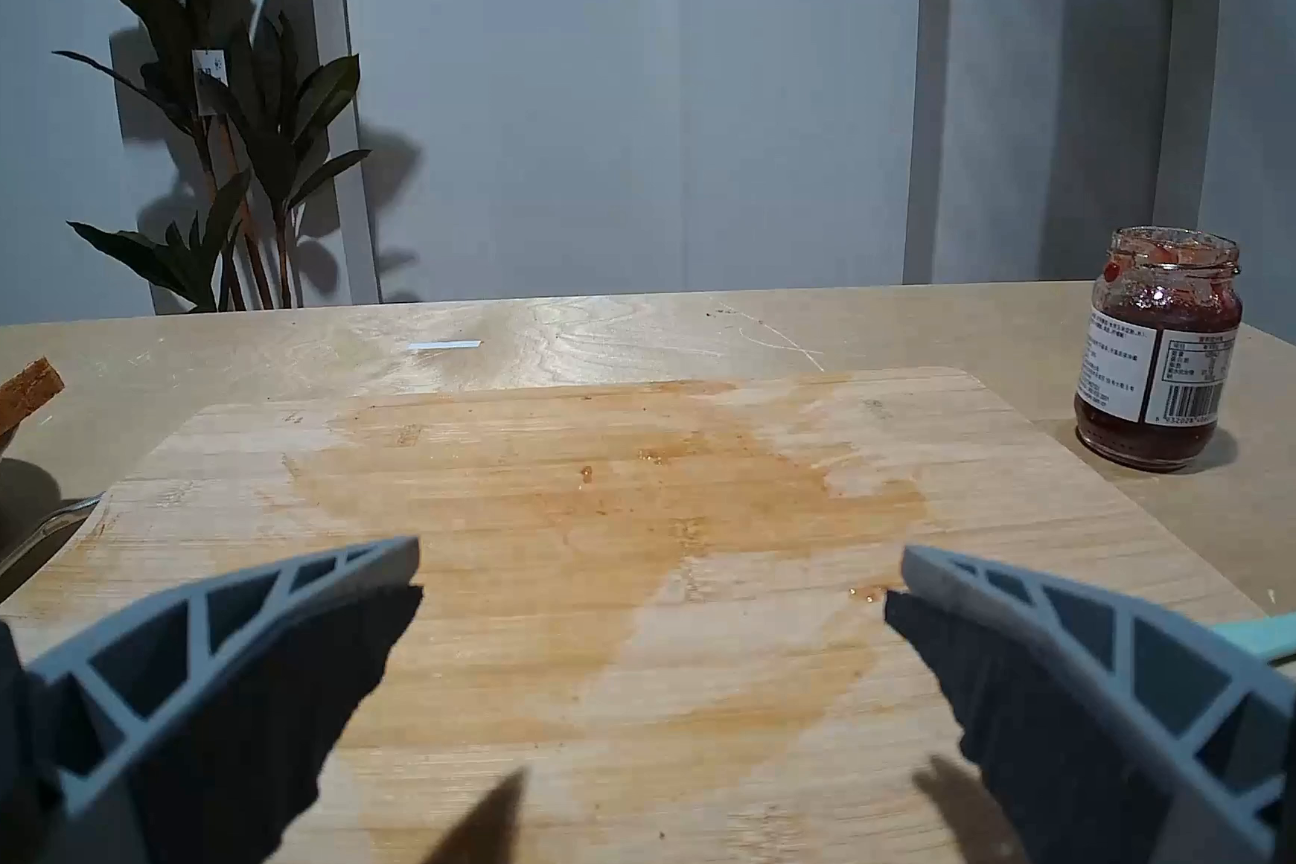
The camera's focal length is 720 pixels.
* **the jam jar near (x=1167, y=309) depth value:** 25.3cm
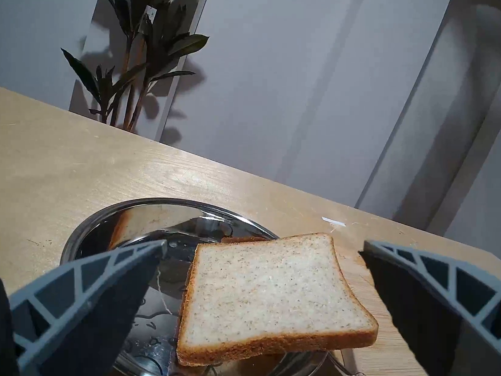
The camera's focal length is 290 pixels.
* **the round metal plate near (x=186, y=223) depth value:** 27.8cm
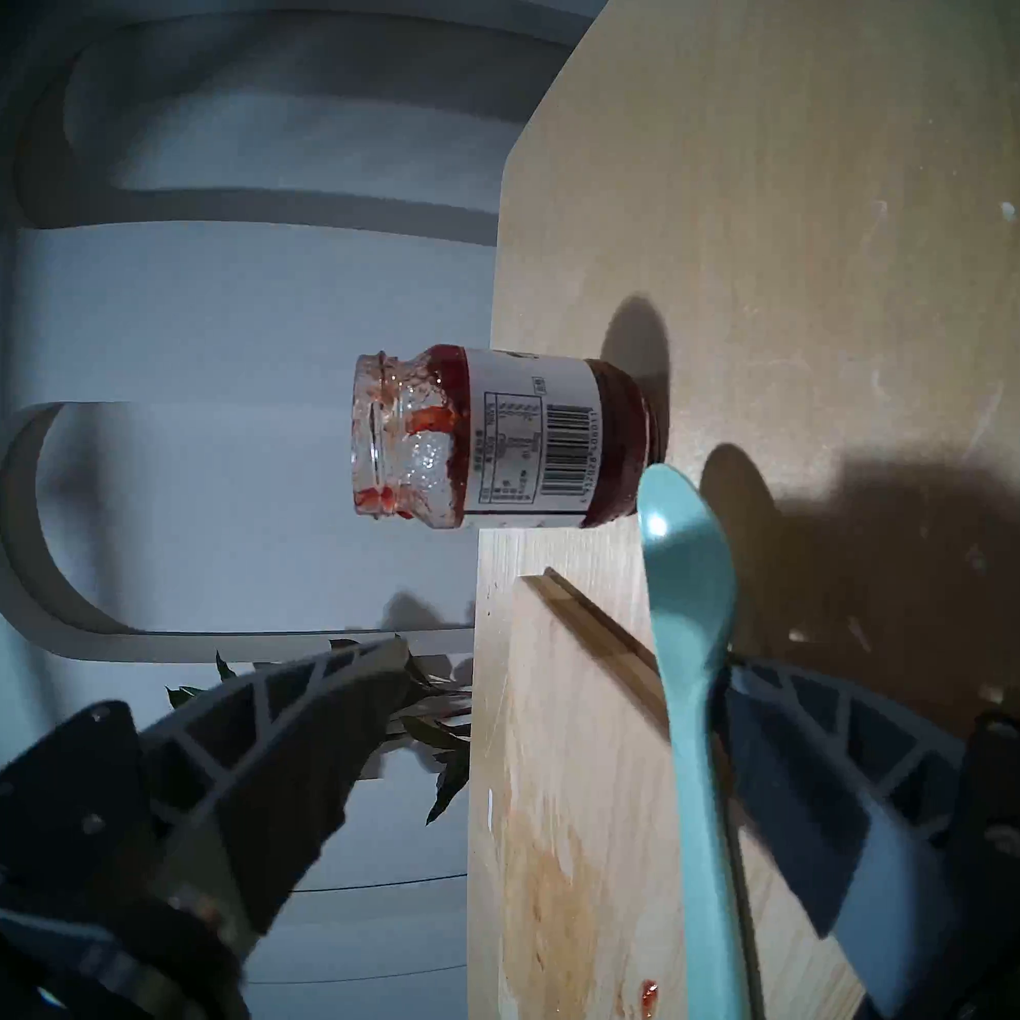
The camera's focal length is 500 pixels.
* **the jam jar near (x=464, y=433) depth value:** 13.4cm
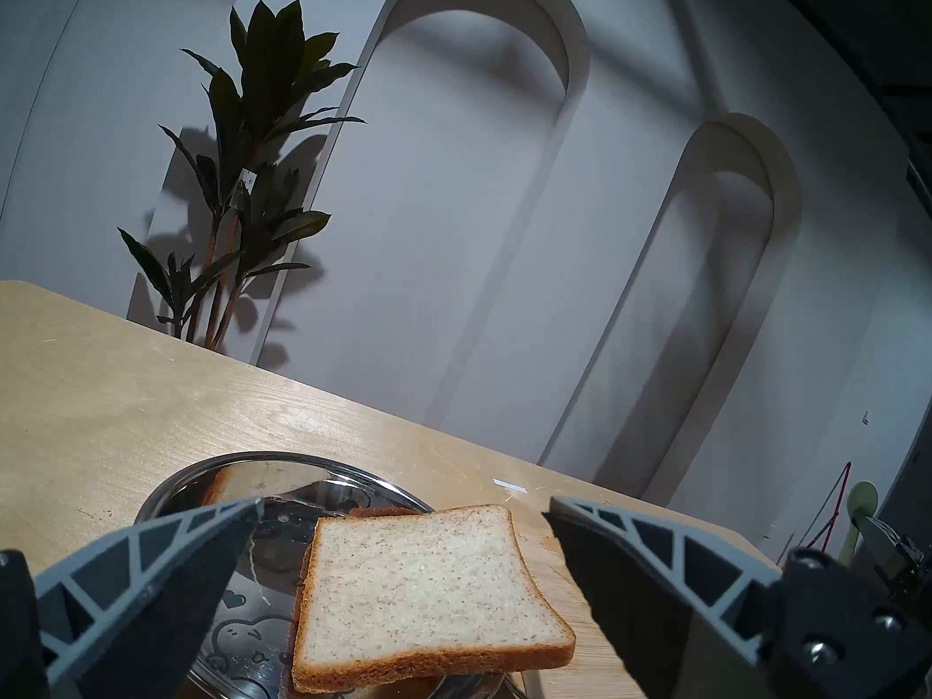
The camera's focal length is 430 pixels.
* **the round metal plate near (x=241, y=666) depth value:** 17.5cm
